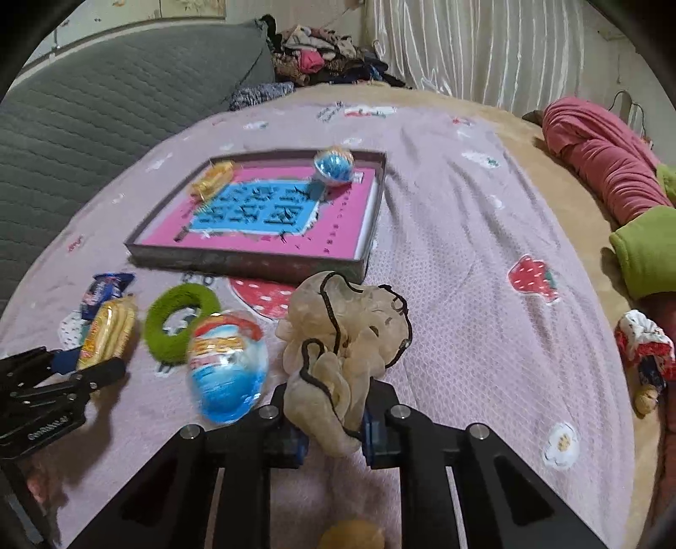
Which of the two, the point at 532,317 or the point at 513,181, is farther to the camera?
the point at 513,181

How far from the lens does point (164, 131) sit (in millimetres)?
655

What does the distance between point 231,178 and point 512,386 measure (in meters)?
0.432

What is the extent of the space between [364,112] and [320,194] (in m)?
0.472

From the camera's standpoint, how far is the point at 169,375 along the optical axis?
0.164 m

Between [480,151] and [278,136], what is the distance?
41.3 centimetres

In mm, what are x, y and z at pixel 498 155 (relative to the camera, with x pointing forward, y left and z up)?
(396, -332, 285)

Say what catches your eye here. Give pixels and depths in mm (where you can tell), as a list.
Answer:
- grey quilted headboard [106, 106]
- small red-white cloth doll [647, 351]
- beige plush toy [347, 338]: 98 mm

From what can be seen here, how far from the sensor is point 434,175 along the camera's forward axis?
32.8 centimetres

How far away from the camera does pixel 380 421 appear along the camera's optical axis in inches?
2.92

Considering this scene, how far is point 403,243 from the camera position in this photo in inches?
9.56

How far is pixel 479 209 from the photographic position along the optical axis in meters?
0.276

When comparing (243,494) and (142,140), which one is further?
(142,140)

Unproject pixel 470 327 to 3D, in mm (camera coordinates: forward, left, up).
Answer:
(176, -101, -24)

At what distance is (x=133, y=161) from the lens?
1.874 feet

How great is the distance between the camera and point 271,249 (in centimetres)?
25.2

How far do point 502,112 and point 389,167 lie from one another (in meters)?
1.225
